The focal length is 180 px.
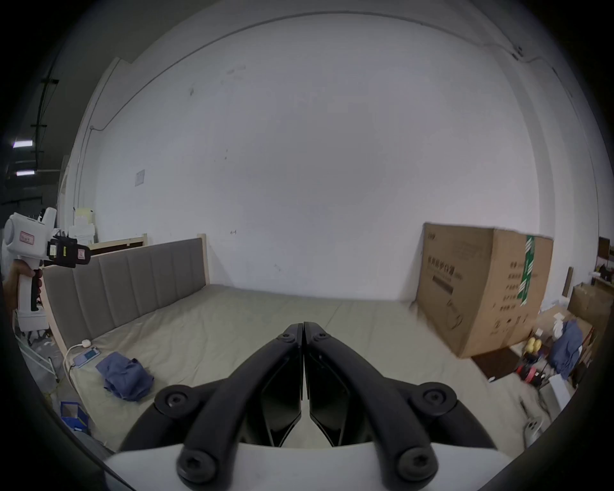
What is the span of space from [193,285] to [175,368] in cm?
80.7

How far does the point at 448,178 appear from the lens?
913mm

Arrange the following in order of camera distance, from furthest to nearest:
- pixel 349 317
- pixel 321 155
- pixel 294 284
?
pixel 294 284, pixel 321 155, pixel 349 317

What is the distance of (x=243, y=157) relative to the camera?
1.133m

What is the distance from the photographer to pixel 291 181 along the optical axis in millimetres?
1101

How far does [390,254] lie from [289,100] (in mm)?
1257

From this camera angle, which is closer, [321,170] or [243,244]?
[321,170]

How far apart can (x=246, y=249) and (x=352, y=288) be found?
2.491ft

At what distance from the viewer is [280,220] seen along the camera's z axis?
114.8 centimetres

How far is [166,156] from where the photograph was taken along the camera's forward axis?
125.3 cm

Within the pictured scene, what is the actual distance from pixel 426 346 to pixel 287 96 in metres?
1.676

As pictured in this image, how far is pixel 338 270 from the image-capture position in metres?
1.127

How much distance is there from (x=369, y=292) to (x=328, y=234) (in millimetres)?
464

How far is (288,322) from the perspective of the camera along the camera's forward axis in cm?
80.5

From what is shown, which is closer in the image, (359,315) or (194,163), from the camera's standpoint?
(359,315)

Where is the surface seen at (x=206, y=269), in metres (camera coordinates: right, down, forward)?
(-0.786, 0.181, 1.278)

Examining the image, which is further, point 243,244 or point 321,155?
point 243,244

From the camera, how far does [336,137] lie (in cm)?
101.4

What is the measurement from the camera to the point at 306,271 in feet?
3.817

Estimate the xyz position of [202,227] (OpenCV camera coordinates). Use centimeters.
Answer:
(-81.0, -14.2, 126.1)

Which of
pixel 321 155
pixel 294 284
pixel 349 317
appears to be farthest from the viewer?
pixel 294 284

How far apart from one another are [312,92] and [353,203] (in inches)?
33.93

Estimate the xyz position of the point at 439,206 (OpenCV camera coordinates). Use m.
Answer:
(0.852, -0.258, 0.956)
